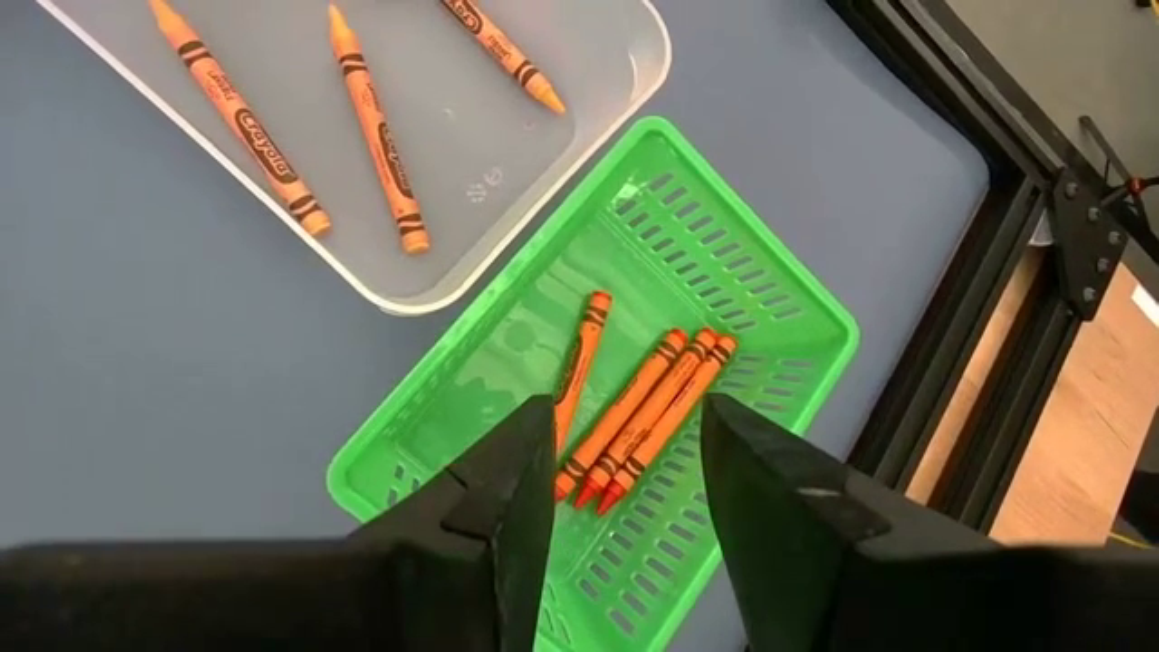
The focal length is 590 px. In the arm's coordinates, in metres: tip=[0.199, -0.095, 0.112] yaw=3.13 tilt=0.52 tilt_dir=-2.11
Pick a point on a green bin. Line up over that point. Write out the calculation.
Green bin: at (761, 308)
Where the gripper would land: (517, 400)
Offset right in the image ≈ 0.093 m
Offset up in the image ≈ 0.036 m
Image right, in the arm's axes = (cos(yaw), sin(yaw)) = (cos(3.13), sin(3.13)) = (-1.000, 0.012)
Image up, in the arm's axes = (-sin(yaw), cos(yaw)) = (-0.012, -1.000)
Move = offset right · image right + offset up · image up = 0.093 · (-1.000, 0.012) + 0.036 · (-0.012, -1.000) = (-0.093, -0.035) m
Target = tip + move = (0.199, -0.095) + (-0.093, -0.035) = (0.106, -0.130) m
Distance to move = √((-0.093)² + (-0.035)²) = 0.099 m
Lined up to begin with (within 0.02 m)? 0.099 ≥ 0.02, so no
